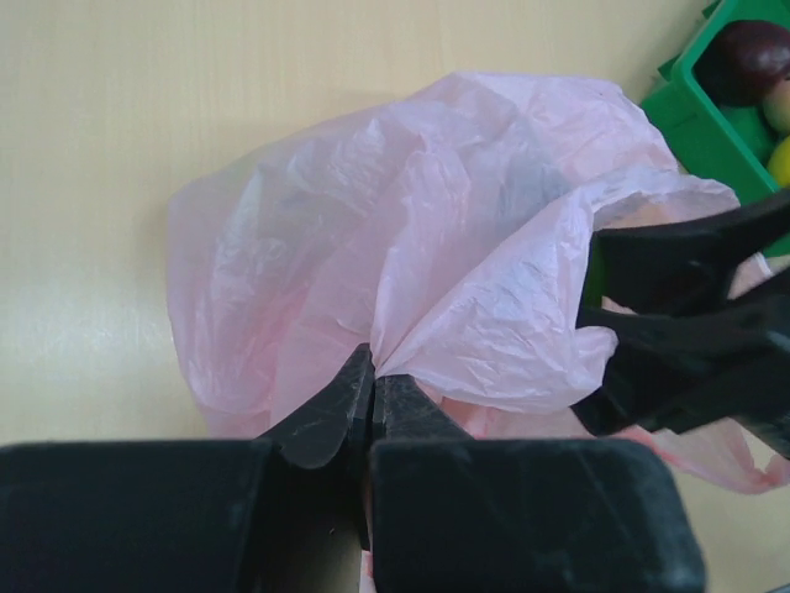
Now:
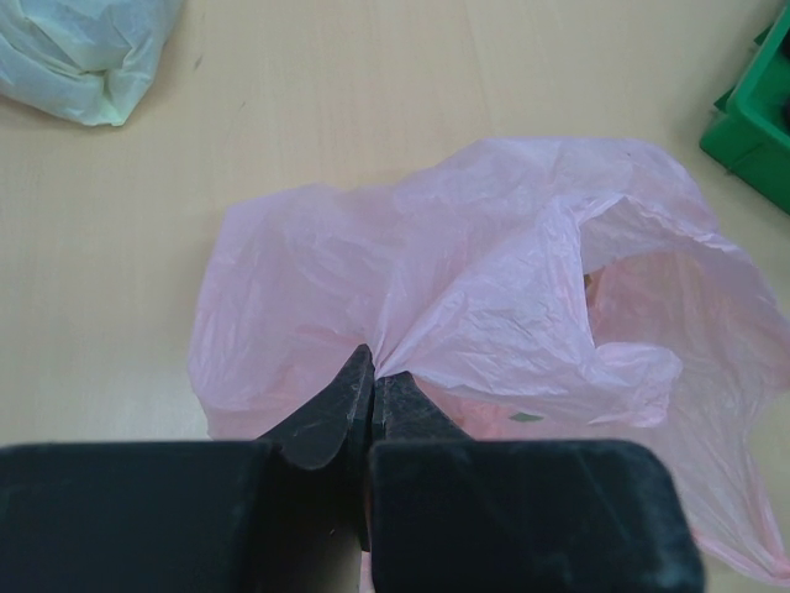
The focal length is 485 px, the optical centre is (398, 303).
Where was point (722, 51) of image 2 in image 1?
[673, 16]
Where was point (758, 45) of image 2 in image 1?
[705, 17]
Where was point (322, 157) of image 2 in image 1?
[246, 44]
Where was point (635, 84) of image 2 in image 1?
[589, 32]
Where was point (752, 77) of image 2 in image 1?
[699, 45]
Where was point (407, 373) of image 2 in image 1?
moved
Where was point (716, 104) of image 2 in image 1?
[660, 69]
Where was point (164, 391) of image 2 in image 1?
[24, 296]
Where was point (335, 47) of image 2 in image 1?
out of view
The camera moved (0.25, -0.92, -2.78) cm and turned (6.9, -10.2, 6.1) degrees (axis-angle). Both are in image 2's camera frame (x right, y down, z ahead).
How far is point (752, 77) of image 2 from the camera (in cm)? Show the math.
Same point in image 1: (699, 45)
Lens distortion: small
With the camera's turn undone = (699, 45) rotated by (-6.9, 10.2, -6.1) degrees = (780, 52)
Parallax in x = 780 − 752 = 28 px
Pixels from centre = 780 − 398 = 382 px
Depth = (focal length × move right − pixels from centre × move ahead) ÷ parallax = (485 × 0.25 − 382 × (-2.78)) ÷ 28 = (121.25 − (-1061.96)) ÷ 28 = 1183.21 ÷ 28 = 42.3 cm
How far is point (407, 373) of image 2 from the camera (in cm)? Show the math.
Same point in image 1: it moved, so can't triangulate
Depth ≈ 11.7 cm
